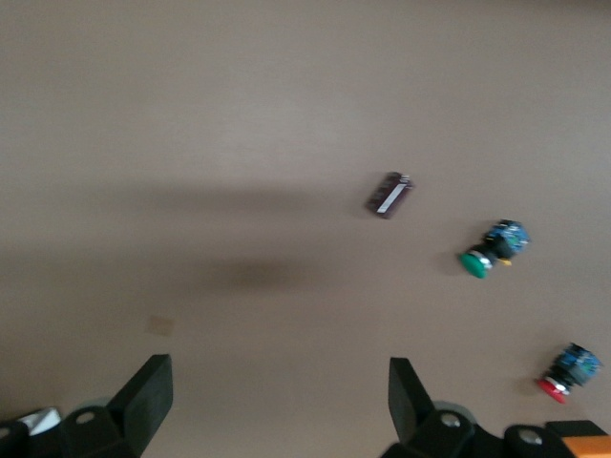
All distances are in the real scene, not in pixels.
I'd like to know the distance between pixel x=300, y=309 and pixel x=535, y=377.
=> 35.8 cm
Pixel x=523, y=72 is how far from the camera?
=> 44.1 cm
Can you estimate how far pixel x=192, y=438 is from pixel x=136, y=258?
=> 25.1 cm
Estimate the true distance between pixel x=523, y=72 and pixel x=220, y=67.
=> 35.8 cm
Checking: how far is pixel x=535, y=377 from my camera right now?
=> 52.4 cm
